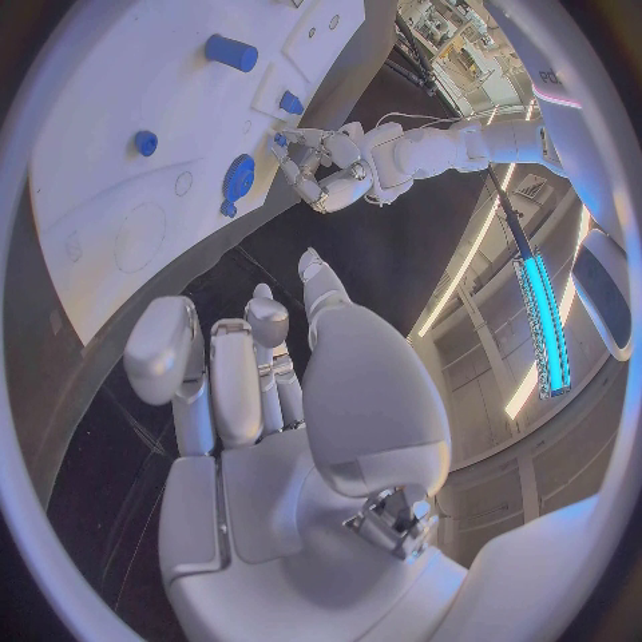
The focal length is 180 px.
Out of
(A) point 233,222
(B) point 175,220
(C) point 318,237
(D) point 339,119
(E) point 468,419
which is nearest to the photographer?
(B) point 175,220

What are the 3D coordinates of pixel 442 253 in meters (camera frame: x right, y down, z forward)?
(0.858, -0.359, 1.001)

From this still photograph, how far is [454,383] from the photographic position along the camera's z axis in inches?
87.45

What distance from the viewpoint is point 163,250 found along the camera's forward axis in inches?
6.68

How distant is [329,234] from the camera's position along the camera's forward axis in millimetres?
993

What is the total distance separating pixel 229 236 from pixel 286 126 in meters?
0.205

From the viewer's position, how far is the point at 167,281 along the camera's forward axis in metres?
0.213

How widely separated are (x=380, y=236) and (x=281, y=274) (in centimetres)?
62.0

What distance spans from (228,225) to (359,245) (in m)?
0.881

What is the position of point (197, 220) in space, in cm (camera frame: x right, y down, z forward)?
(-16.0, -11.0, 20.2)

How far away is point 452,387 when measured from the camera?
223.0 centimetres

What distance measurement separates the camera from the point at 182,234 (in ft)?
0.620

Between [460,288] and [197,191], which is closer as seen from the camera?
[197,191]

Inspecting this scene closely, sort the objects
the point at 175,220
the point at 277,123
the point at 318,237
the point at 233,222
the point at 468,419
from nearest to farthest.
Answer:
the point at 175,220 < the point at 277,123 < the point at 233,222 < the point at 318,237 < the point at 468,419

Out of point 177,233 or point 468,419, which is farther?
point 468,419

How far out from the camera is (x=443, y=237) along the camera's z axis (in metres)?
0.957

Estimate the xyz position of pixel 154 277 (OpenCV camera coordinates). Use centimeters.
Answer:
(-20.9, -4.5, 17.9)

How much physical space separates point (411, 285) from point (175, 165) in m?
1.283

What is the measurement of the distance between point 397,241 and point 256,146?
1007mm

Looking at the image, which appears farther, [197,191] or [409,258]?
[409,258]

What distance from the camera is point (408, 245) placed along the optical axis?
1.007 meters

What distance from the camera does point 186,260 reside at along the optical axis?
0.765 ft

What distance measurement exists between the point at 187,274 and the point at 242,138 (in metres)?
0.191
